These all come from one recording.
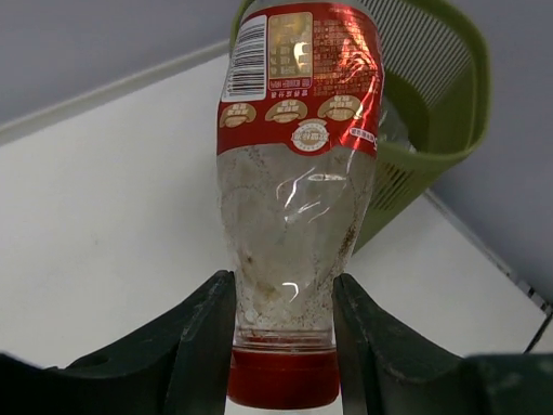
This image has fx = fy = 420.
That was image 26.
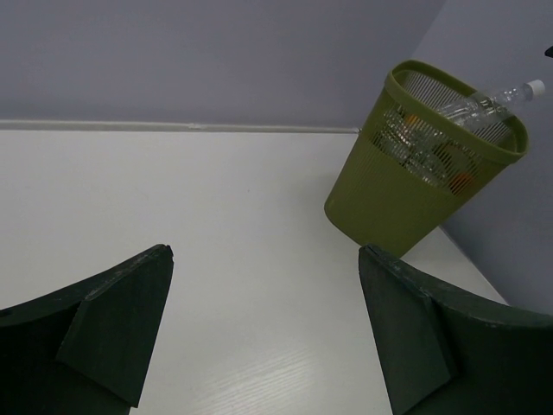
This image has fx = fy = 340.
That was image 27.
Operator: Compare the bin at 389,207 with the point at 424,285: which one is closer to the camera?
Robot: the point at 424,285
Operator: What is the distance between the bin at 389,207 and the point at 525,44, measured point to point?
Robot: 18.2 in
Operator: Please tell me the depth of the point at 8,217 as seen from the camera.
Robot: 18.5 in
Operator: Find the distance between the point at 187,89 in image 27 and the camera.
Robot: 28.0 in
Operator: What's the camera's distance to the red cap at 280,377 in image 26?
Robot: 4.9 in
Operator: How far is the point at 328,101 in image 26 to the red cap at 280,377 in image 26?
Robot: 3.6 in
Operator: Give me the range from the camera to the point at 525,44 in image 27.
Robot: 26.8 in
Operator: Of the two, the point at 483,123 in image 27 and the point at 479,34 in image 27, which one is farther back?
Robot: the point at 479,34 in image 27
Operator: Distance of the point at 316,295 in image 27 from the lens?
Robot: 22.0 in
